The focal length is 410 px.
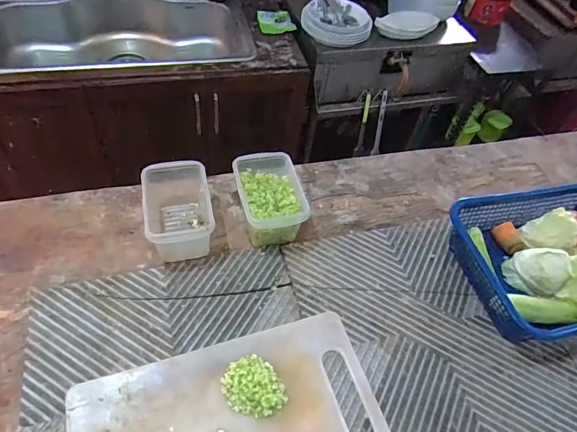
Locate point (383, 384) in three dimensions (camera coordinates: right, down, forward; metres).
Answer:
(0.138, 0.245, 0.605)

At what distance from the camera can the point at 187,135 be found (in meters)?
1.312

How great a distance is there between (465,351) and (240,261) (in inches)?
15.14

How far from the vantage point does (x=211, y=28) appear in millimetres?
1506

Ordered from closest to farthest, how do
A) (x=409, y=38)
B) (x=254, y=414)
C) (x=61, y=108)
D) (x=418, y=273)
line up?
(x=254, y=414), (x=418, y=273), (x=61, y=108), (x=409, y=38)

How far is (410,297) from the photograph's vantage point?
0.692 m

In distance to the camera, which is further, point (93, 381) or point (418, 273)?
point (418, 273)

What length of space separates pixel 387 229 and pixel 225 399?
41.0cm

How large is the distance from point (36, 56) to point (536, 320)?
1642 mm

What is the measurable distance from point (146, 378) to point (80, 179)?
0.959m

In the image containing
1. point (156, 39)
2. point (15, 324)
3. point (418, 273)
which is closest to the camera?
point (15, 324)

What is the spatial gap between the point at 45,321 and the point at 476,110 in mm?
1585

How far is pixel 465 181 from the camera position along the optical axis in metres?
0.882

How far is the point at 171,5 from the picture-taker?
1465 mm

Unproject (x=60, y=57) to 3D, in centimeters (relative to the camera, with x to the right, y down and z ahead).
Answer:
(-81.4, -56.7, 146.5)

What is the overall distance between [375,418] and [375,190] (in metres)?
0.434

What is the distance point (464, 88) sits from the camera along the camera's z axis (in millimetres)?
1450

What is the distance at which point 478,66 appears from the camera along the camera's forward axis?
1395 millimetres

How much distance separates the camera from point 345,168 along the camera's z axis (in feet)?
2.864

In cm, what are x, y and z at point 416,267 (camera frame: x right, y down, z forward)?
(22.5, 9.0, 72.9)

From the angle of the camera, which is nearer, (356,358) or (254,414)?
(254,414)

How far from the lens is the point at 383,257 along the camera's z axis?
0.739m
